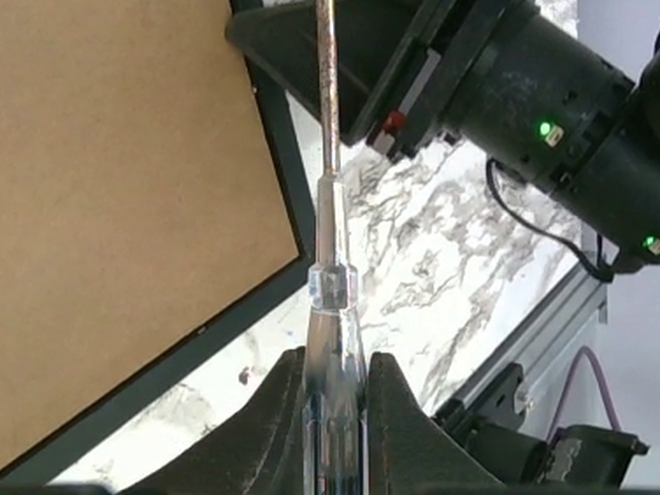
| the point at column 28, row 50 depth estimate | 9.9 inches. |
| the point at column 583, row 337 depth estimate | 29.3 inches. |
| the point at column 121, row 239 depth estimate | 11.3 inches. |
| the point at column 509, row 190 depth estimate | 22.3 inches. |
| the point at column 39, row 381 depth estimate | 10.6 inches. |
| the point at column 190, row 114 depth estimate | 12.0 inches. |
